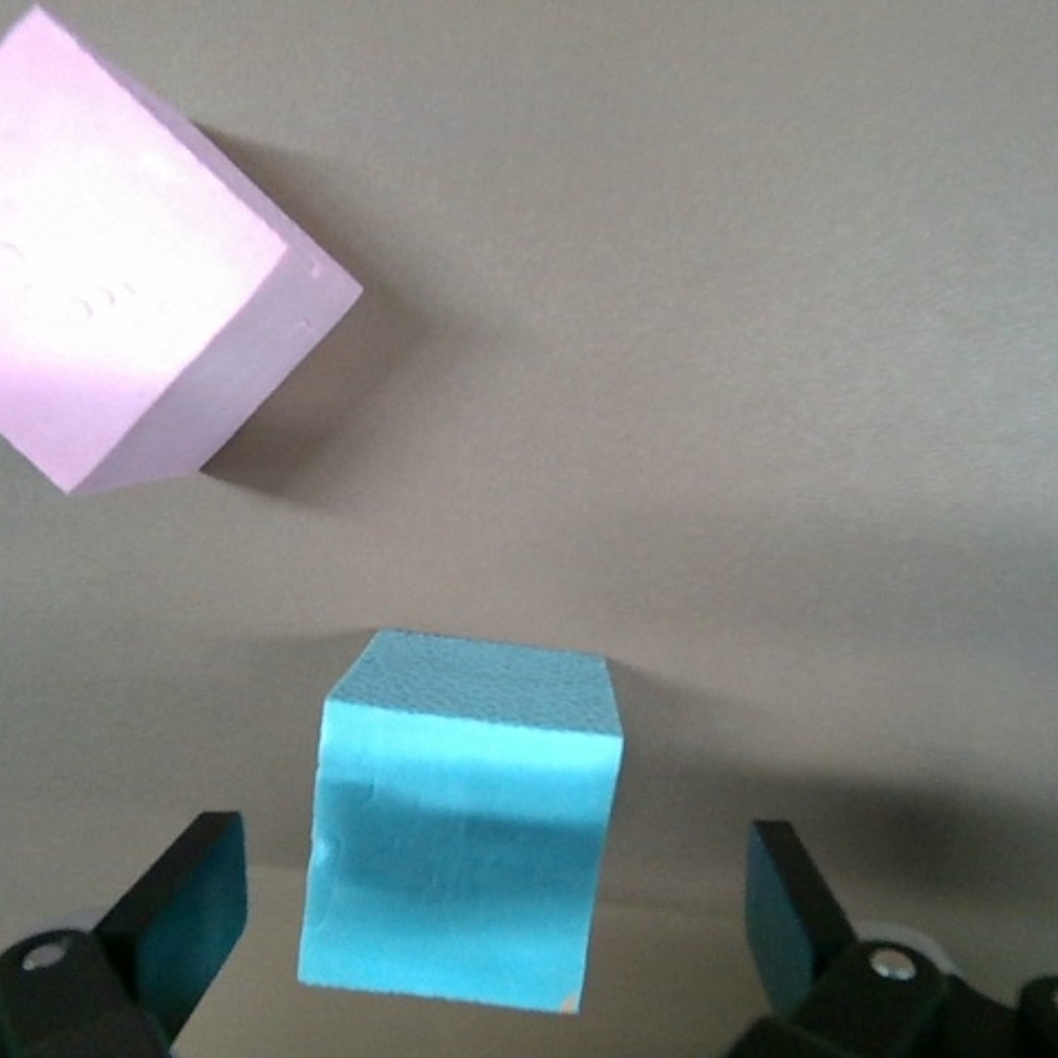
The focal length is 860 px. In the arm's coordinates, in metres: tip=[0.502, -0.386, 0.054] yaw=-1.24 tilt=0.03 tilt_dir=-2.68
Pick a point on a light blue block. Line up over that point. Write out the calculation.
Light blue block: at (466, 851)
Where the gripper would land: (499, 845)
Error right in the picture ≈ -0.007 m
Error up in the picture ≈ -0.002 m
Picture right, in the arm's axes = (cos(yaw), sin(yaw)) = (cos(-1.24), sin(-1.24)) = (0.325, -0.946)
Picture up, in the arm's axes = (-sin(yaw), cos(yaw)) = (0.946, 0.325)
Move = error right · picture right + error up · picture up = -0.007 · (0.325, -0.946) + (-0.002) · (0.946, 0.325) = (-0.004, 0.006) m
New position = tip + move = (0.502, -0.386) + (-0.004, 0.006) = (0.498, -0.380) m
Distance to move = √((-0.004)² + 0.006²) = 0.007 m
Already lined up (within 0.02 m)? 0.007 < 0.02, so yes
